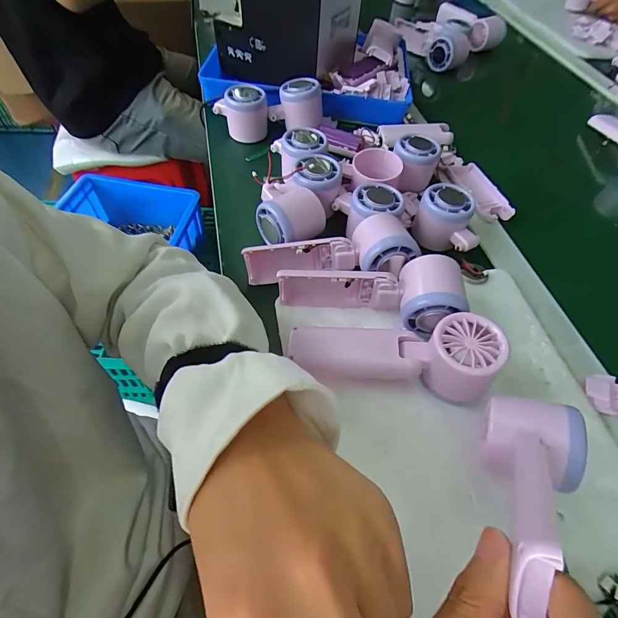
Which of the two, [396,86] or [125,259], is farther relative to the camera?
[396,86]

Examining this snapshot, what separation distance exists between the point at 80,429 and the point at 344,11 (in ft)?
1.86

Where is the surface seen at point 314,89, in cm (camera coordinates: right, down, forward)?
(0.7, -28.5, 47.1)

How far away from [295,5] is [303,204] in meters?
0.27

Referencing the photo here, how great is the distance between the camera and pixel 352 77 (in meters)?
0.53

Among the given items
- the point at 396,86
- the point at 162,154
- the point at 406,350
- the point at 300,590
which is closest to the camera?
the point at 300,590

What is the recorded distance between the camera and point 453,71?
2.440 feet

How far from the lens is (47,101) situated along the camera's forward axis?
0.79 meters

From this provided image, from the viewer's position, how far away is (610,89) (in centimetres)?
67.5

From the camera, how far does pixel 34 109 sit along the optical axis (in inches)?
39.86

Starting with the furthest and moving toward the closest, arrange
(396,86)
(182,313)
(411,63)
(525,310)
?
(411,63)
(396,86)
(525,310)
(182,313)

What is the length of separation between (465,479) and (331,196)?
0.29m

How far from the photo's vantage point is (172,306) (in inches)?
9.22

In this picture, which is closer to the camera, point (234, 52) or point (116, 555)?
point (116, 555)

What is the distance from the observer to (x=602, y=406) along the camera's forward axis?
311 millimetres

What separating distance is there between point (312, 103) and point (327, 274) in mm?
288

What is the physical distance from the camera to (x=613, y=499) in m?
0.26

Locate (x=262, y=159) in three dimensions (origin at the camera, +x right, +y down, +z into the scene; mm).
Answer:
(-63, -205, 497)

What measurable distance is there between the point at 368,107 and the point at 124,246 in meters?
0.41

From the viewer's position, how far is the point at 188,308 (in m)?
0.23

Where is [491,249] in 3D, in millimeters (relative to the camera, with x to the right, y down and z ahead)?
(219, -72, 435)

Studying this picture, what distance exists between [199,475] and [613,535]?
29.0 cm

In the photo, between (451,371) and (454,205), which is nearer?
(451,371)
